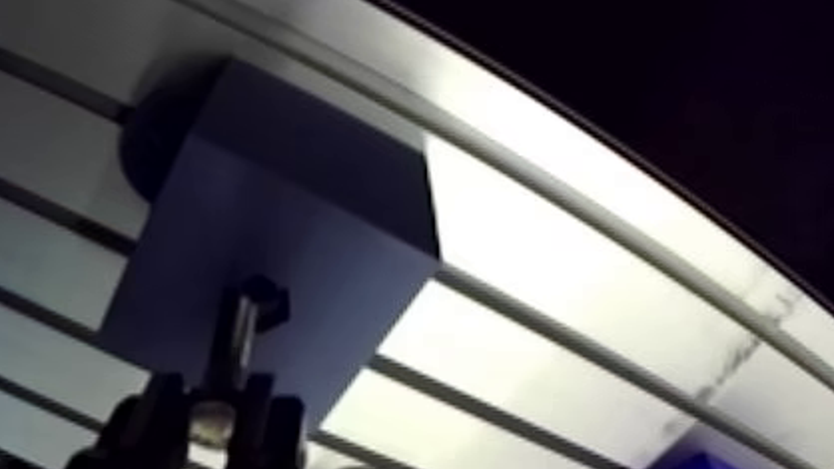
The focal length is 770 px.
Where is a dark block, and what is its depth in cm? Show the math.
Pixel: (296, 206)
Opposite edges: (158, 197), (398, 316)
Size in pixels = √((398 − 158)² + (316 − 197)²) = 268 px
True size ≈ 7.3 cm
Depth = focal length × true size / size in pixels = 770 × 7.3 / 268 = 21.0 cm
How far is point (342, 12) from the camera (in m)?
0.229
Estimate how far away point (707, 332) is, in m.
0.299
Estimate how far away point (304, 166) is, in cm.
20.2
